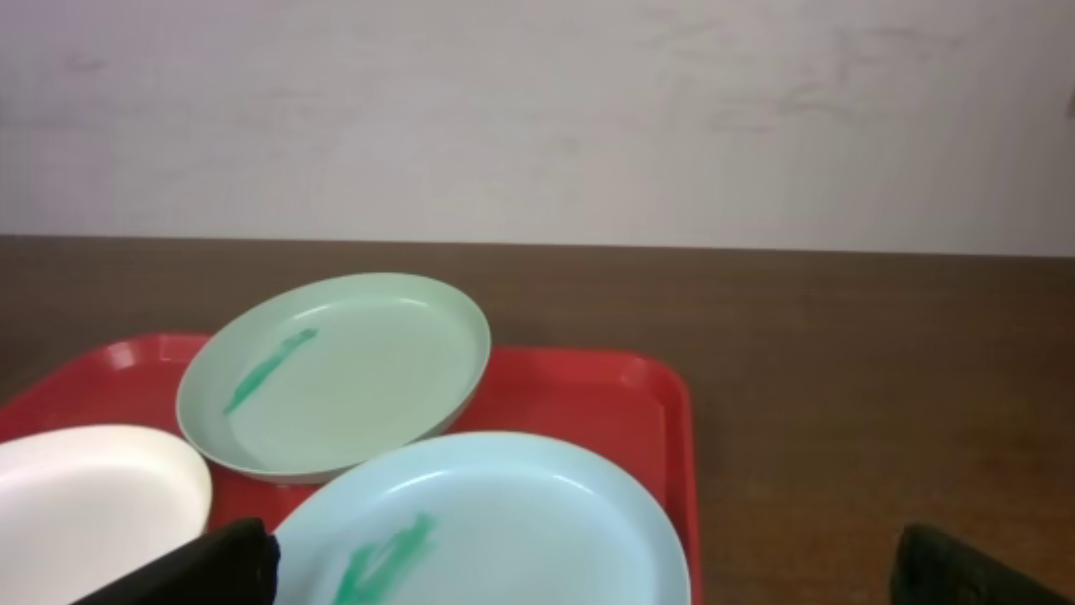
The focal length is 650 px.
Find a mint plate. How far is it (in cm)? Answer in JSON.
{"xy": [337, 375], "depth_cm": 42.2}
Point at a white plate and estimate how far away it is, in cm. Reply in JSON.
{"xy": [58, 498], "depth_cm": 34.0}
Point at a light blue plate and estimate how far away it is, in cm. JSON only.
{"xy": [476, 558], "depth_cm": 29.9}
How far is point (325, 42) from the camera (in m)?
0.561
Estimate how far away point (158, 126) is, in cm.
61.2
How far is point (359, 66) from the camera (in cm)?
56.8
